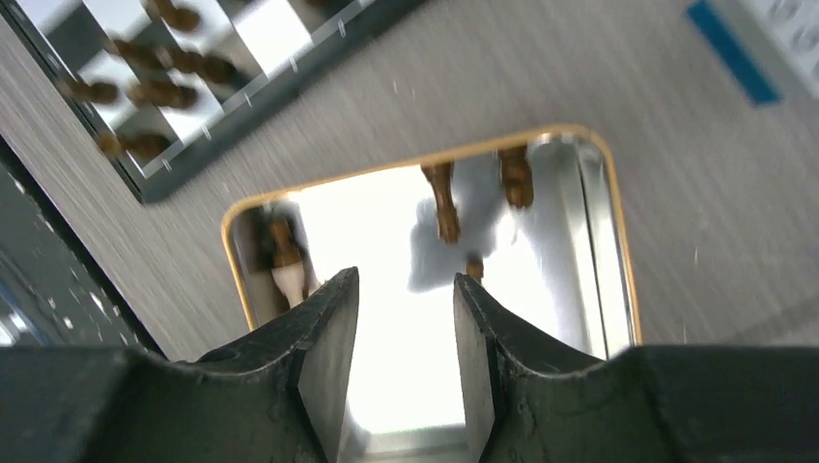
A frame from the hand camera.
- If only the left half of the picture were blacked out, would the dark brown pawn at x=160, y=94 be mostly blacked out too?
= yes
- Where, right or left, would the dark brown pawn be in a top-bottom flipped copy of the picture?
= left
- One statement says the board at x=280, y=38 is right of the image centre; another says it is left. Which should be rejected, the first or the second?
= the first
